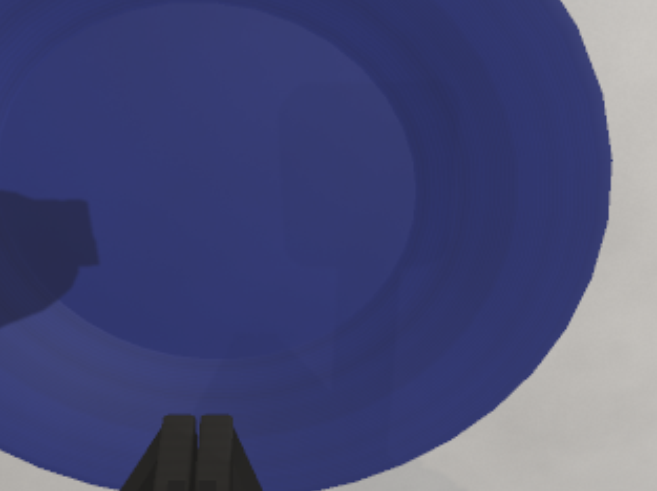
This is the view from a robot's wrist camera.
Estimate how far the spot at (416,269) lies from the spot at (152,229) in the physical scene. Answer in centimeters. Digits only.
7.2
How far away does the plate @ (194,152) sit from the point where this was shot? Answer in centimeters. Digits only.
18.3
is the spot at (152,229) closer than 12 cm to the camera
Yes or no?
No
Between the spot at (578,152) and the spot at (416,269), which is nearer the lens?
spot at (578,152)
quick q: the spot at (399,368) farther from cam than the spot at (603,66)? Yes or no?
Yes
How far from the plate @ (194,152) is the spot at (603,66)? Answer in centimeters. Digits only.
9.9
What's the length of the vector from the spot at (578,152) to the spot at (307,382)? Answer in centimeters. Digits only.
10.3
